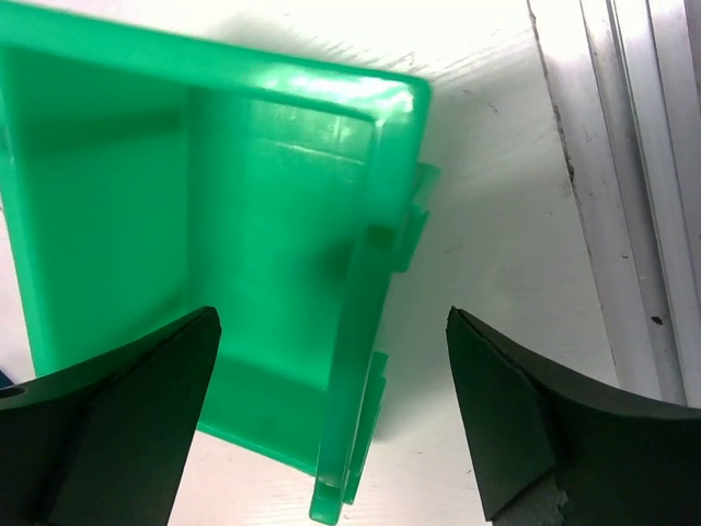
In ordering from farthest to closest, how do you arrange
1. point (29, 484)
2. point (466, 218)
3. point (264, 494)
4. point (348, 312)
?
point (264, 494), point (466, 218), point (348, 312), point (29, 484)

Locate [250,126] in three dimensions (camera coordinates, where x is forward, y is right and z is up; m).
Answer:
(0.177, -0.042, 0.059)

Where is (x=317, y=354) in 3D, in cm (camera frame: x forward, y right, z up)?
(21.6, -1.7, -4.3)

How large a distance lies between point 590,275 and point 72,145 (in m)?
0.19

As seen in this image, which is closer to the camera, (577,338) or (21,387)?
(21,387)

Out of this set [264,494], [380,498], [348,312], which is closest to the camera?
[348,312]

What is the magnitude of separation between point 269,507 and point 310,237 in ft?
0.64

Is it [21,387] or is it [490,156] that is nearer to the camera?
[21,387]

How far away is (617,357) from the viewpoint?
0.18 metres

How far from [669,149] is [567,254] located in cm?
4.9

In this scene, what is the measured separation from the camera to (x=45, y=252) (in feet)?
0.44

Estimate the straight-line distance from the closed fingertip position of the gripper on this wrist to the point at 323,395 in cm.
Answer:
8.7

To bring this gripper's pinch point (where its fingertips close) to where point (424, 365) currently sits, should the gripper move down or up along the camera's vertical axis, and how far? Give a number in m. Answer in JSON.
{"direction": "down", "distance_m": 0.029}

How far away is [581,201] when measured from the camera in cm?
16.2

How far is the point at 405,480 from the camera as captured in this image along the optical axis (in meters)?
0.24

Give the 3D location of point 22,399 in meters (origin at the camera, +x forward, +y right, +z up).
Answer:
(0.070, -0.054, -0.021)

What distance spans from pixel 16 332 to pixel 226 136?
21.6 cm

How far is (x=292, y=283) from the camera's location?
20.3 centimetres

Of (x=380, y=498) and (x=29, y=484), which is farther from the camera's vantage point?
(x=380, y=498)

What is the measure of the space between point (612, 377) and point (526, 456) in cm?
12.7

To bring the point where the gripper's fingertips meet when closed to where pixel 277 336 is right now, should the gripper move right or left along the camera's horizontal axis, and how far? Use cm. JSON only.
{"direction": "left", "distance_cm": 3.1}

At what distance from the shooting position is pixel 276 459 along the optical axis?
0.20 meters

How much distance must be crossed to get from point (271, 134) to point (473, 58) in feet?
0.27

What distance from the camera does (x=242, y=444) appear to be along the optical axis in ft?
0.67

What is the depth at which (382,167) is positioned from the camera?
0.10 meters

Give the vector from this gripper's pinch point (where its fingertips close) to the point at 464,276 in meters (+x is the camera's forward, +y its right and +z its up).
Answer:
(0.031, 0.054, 0.014)

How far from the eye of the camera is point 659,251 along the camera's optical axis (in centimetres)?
16.4
